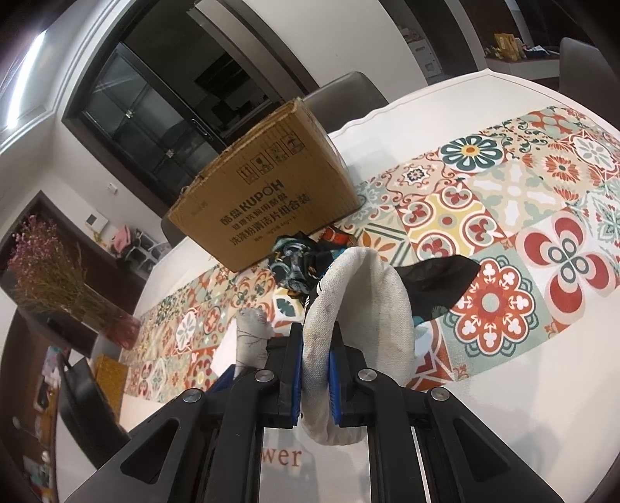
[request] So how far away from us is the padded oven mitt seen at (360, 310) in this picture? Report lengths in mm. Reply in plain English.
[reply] The range from the camera to the padded oven mitt seen at (360, 310) is 131 mm.
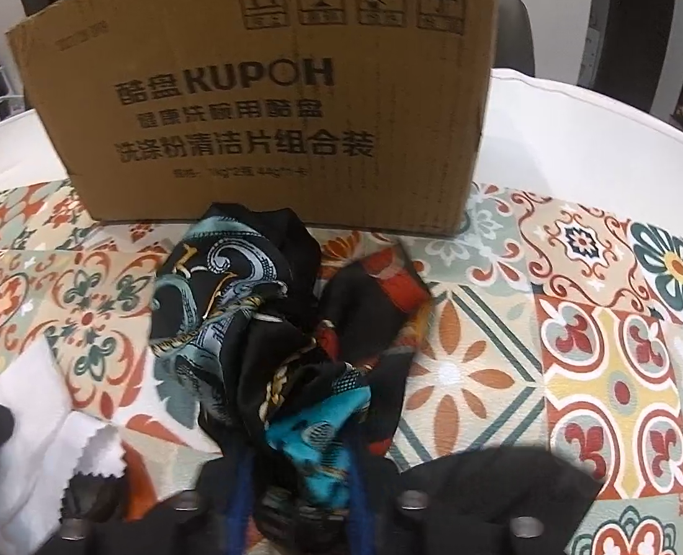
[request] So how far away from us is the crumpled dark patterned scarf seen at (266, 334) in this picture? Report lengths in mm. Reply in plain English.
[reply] The range from the camera to the crumpled dark patterned scarf seen at (266, 334) is 97 mm.
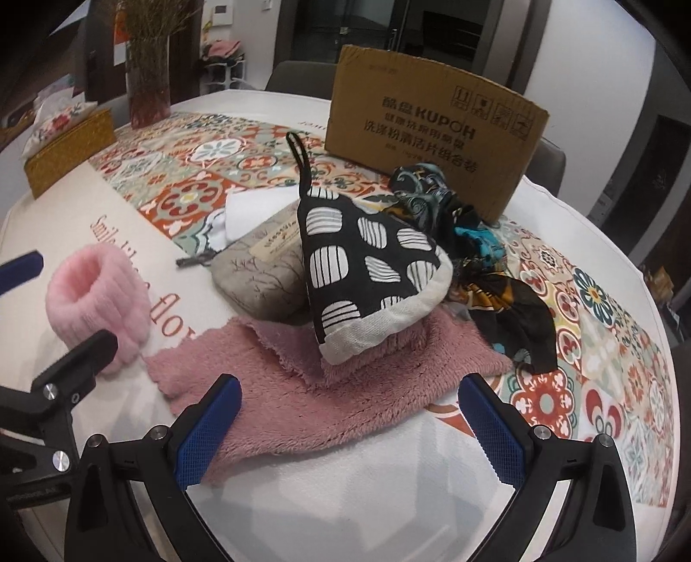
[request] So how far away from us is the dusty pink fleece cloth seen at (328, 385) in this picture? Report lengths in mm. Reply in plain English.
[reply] The range from the camera to the dusty pink fleece cloth seen at (328, 385) is 126 mm.
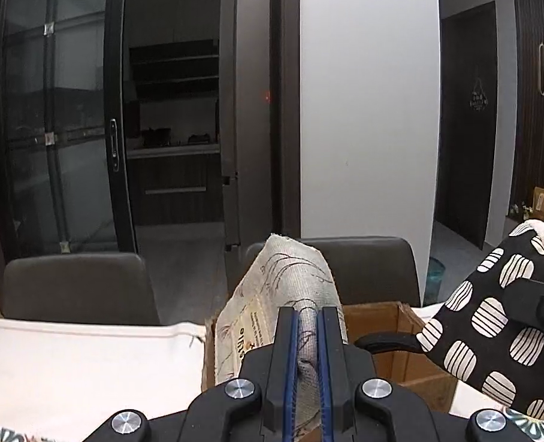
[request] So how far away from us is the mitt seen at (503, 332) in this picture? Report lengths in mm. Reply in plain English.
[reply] The range from the camera to the mitt seen at (503, 332) is 133 mm.
